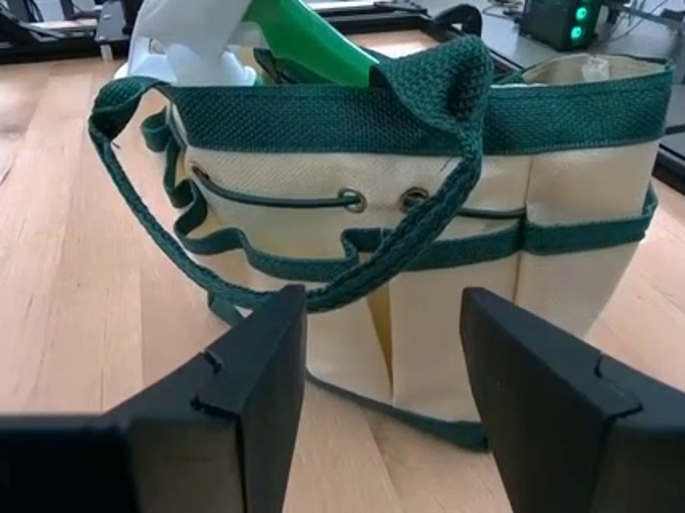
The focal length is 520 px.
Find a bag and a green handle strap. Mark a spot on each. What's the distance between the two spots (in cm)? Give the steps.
Bag: at (433, 183), depth ≈ 15.4 cm
Green handle strap: at (445, 96), depth ≈ 13.2 cm
Offset in the image plane ≈ 2.0 cm
Depth offset = 15.4 - 13.2 = 2.2 cm
Straight-line distance = sqrt(offset in the image plane^2 + depth offset^2) = sqrt(2.0^2 + 2.2^2) = 3.0 cm
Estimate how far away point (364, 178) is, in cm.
16.1
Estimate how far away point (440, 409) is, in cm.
20.8
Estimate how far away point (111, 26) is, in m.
0.653
